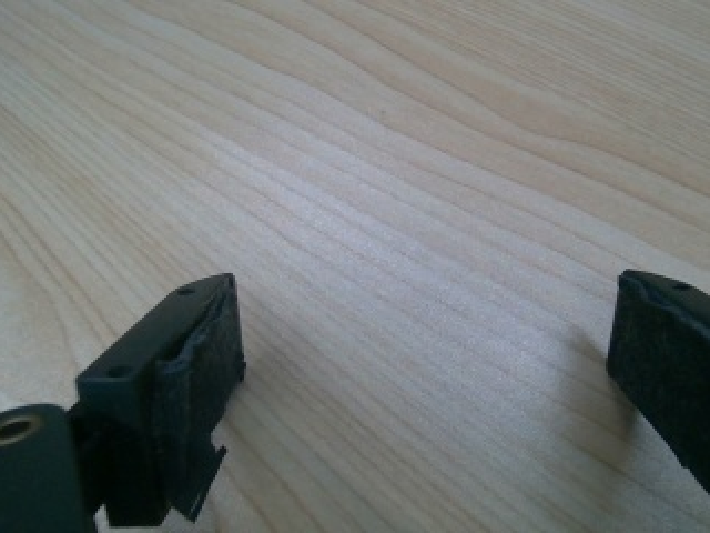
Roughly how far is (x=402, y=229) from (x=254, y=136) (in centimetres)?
5.1

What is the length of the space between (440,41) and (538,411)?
11.6cm

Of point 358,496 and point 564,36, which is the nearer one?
point 358,496

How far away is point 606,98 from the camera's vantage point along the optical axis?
136 millimetres

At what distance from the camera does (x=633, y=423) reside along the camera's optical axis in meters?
0.093

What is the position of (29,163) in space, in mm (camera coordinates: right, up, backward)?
(-87, 28, -134)

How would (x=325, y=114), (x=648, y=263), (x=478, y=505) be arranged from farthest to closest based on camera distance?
(x=325, y=114)
(x=648, y=263)
(x=478, y=505)

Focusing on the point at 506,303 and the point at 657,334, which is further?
the point at 506,303

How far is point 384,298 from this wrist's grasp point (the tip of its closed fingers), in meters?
0.009

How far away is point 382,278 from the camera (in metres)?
0.112

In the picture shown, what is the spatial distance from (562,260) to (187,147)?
0.336 ft

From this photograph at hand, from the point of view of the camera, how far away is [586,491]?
0.289 feet

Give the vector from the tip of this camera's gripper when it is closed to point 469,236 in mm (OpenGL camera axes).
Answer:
(12, 14, -4)

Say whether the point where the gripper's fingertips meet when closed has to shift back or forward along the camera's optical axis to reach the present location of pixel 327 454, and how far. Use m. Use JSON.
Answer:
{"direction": "back", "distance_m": 0.017}

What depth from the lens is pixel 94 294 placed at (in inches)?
4.49

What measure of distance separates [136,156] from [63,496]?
0.344 ft

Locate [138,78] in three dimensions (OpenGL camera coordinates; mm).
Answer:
(-65, 57, -149)

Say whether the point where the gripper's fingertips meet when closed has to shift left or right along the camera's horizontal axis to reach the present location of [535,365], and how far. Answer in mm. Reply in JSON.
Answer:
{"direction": "right", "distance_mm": 22}

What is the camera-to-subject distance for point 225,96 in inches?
5.65

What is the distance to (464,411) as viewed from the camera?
96 millimetres

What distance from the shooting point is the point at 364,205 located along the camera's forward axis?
12.2cm

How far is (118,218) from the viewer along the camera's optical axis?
0.124m

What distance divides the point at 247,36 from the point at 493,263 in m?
0.109

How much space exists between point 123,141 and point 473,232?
9.9cm

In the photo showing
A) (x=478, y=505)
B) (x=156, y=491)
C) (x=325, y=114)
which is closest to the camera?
(x=156, y=491)

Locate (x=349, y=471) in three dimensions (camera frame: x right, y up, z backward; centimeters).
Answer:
(-0.1, -3.9, -9.2)
